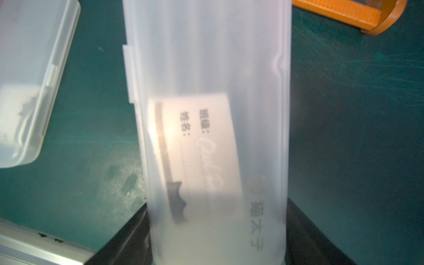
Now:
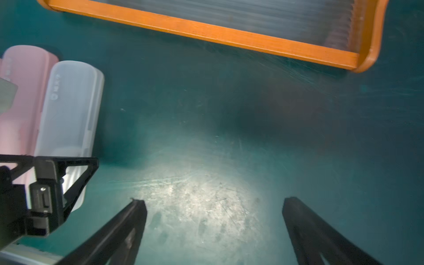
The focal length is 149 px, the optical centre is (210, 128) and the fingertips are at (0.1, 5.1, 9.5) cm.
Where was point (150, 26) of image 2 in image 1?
out of view
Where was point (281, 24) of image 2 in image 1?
out of view
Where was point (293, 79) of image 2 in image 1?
[304, 37]
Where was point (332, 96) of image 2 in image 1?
[345, 61]
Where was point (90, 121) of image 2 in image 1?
[57, 54]
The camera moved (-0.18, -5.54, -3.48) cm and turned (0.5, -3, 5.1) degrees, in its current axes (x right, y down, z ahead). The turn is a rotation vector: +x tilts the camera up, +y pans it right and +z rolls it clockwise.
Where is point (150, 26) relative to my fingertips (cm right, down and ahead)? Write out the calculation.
In image 1: out of view, so can't triangulate
Depth ~ 22.8 cm
Right of the camera ~ -9.3 cm
Down from the camera ~ -14.6 cm
Offset = (right, down, depth) - fingertips = (-9.3, -14.6, 22.8) - (0.1, 5.1, 9.5) = (-9.4, -19.7, 13.3) cm
If I closed now, would that point be between the fingertips? no
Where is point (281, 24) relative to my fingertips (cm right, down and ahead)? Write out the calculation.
In image 1: out of view, so can't triangulate
Depth ~ 23.2 cm
Right of the camera ~ 11.0 cm
Down from the camera ~ -15.2 cm
Offset = (right, down, depth) - fingertips = (11.0, -15.2, 23.2) - (0.1, 5.1, 9.5) = (10.9, -20.3, 13.7) cm
If I closed now, would that point be between the fingertips? no
